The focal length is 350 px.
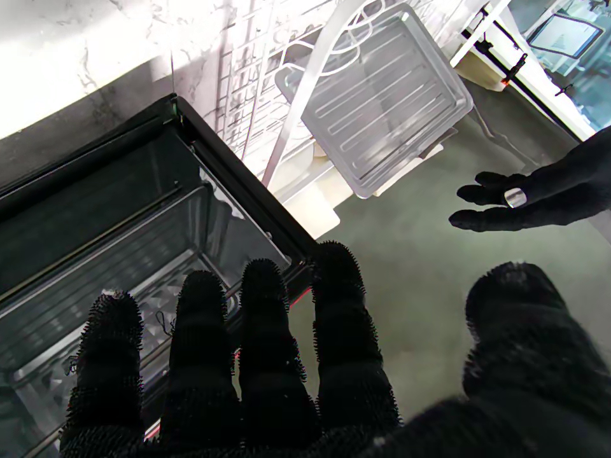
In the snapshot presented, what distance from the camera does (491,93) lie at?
1291mm

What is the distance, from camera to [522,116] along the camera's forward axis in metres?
1.276

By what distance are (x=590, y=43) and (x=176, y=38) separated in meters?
2.927

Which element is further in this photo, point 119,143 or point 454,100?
point 454,100

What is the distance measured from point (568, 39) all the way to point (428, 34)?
2.647m

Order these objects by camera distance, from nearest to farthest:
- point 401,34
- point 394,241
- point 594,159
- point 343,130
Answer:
point 594,159 < point 343,130 < point 401,34 < point 394,241

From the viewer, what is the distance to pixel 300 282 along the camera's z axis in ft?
0.761

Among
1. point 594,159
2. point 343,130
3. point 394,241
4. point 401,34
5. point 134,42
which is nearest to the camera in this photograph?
point 134,42

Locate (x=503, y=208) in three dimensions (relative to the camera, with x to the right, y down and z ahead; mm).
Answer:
(189, -19, 351)

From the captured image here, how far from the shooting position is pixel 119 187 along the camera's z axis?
285mm

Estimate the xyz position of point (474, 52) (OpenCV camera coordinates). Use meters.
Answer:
(0.588, -0.619, 1.280)

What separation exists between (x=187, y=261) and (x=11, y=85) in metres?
0.247

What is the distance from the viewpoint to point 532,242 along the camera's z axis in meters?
0.977

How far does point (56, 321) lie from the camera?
0.323 metres

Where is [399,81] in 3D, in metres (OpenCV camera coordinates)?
(0.111, -0.177, 0.429)

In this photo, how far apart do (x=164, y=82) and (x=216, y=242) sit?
15.1 cm

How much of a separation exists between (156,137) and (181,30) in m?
0.078

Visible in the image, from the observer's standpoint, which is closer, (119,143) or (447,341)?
(119,143)

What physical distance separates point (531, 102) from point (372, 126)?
1248 millimetres

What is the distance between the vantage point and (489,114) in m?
1.213

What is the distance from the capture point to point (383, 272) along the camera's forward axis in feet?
2.664

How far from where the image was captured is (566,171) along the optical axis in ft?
1.019

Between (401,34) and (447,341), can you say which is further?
(447,341)
